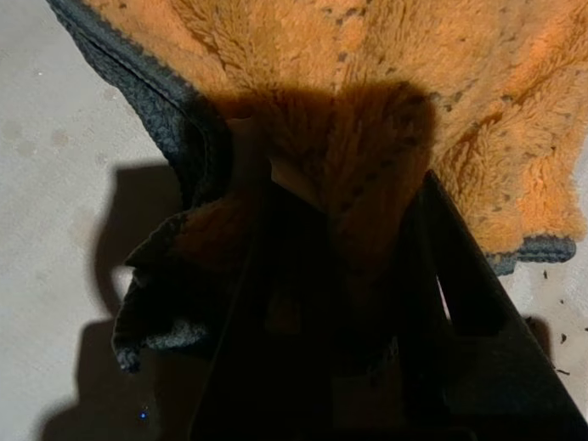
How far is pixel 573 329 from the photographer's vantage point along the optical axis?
13.5cm

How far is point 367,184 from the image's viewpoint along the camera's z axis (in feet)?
0.33

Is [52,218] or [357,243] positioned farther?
[52,218]

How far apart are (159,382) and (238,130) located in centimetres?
6.6

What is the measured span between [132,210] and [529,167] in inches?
3.65

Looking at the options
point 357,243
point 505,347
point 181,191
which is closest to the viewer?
point 505,347

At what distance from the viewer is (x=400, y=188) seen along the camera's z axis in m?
0.10

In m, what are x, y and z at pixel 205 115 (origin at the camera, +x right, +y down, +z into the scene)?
(-0.018, -0.021, 0.111)

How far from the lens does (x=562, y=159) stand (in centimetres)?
11.6

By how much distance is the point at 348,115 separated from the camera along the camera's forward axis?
103 mm

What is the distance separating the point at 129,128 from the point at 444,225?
8.0 cm

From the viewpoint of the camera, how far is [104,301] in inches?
5.35

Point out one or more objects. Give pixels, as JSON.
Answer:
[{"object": "yellow-orange cloth", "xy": [362, 13]}]

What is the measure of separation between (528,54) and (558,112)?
14mm

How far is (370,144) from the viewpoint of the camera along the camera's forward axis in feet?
0.33

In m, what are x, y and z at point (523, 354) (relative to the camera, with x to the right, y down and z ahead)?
(0.032, 0.019, 0.076)

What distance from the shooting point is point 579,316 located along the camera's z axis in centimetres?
13.5

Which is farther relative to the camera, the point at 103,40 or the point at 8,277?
the point at 8,277
